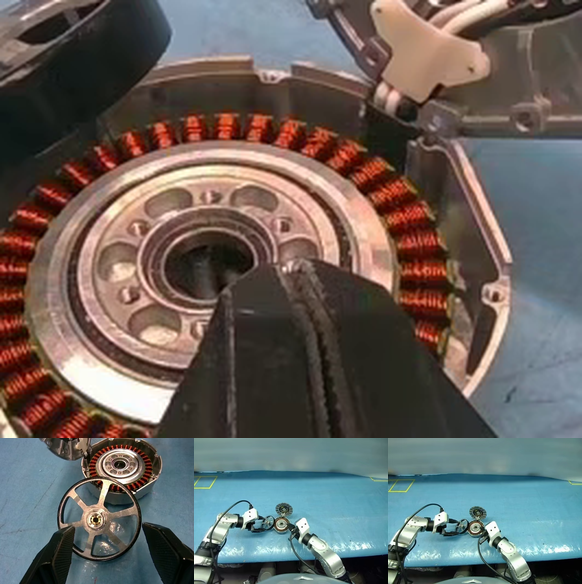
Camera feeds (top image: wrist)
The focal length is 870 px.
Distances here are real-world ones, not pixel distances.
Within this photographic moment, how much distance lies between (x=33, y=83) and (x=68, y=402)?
0.055 meters

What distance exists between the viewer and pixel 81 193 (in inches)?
6.19

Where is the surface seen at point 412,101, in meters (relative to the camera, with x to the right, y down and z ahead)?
(0.022, -0.021, 0.159)

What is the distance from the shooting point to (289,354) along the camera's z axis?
0.077 metres

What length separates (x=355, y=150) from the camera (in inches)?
6.48

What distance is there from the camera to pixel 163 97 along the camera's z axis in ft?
0.578

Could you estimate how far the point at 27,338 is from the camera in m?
0.139

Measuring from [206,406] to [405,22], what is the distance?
3.97 inches

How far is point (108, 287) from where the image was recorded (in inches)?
5.63

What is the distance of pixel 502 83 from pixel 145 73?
6.6 cm

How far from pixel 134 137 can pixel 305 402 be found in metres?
0.106

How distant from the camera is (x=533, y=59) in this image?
14.0 cm

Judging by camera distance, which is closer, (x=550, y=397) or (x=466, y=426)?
(x=466, y=426)

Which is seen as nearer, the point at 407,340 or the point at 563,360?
the point at 407,340

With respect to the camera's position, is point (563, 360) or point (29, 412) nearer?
point (29, 412)

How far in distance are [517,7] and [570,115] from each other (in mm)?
20

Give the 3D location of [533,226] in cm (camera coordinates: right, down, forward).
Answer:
(4.9, 0.1, 18.5)

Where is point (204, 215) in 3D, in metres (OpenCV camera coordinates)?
(-0.016, -0.001, 0.154)

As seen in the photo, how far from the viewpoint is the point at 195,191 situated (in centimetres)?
15.6

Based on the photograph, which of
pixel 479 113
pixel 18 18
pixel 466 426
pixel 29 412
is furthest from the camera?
pixel 18 18

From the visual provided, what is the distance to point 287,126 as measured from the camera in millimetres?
170

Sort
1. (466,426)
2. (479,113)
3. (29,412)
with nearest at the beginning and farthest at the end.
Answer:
(466,426)
(29,412)
(479,113)
